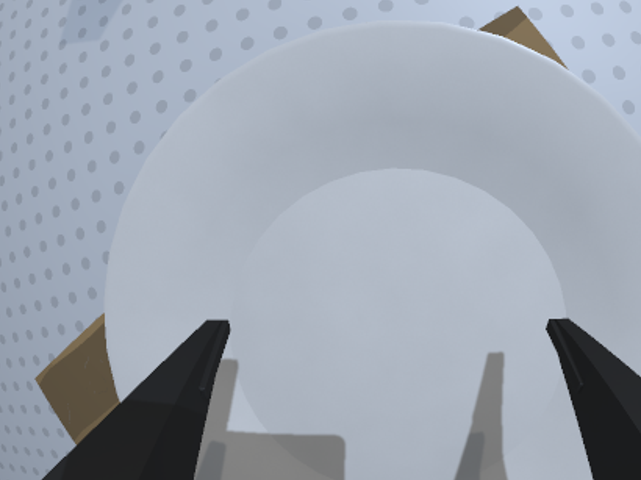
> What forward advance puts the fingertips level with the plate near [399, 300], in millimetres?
38 mm
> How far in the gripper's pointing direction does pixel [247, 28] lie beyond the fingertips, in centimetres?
10.0 cm
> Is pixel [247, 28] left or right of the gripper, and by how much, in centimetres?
5.8 cm left
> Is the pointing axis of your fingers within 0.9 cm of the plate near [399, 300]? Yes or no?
No
